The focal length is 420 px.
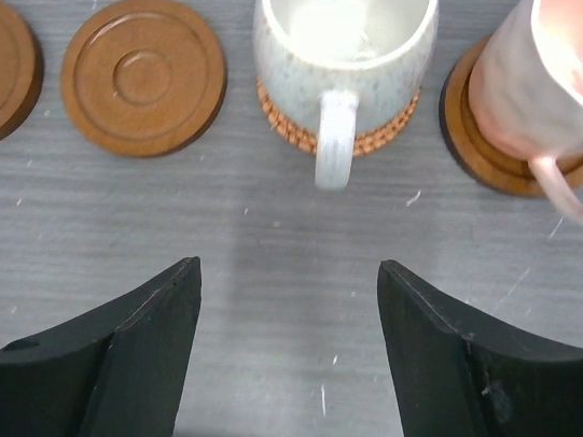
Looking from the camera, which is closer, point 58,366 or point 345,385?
point 58,366

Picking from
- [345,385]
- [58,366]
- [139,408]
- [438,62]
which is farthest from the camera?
[438,62]

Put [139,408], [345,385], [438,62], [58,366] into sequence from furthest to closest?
1. [438,62]
2. [345,385]
3. [139,408]
4. [58,366]

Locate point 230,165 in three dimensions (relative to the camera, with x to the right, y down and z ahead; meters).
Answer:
(-0.040, -0.035, 0.276)

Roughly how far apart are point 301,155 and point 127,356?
0.204 metres

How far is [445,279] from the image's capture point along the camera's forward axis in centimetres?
26.1

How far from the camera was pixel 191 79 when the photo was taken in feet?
0.900

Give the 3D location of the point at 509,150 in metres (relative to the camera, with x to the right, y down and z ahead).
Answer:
(0.127, -0.040, 0.244)

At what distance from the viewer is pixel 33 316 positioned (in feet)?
0.886

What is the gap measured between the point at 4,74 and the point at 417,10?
0.865 ft

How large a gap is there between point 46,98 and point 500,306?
32.6 centimetres

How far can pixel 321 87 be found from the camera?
192mm

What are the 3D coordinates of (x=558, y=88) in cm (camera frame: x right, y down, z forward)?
(11.3, -5.5, 17.6)

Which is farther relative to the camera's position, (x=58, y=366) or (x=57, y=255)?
(x=57, y=255)

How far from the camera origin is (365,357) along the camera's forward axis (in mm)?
258

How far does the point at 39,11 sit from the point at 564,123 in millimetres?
335

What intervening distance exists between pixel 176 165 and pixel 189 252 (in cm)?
5.8

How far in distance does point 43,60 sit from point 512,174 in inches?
12.54

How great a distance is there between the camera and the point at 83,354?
7.0cm

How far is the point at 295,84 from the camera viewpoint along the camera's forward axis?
0.652 feet

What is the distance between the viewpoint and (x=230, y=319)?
26.4 centimetres

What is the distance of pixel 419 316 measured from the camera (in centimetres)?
10.0
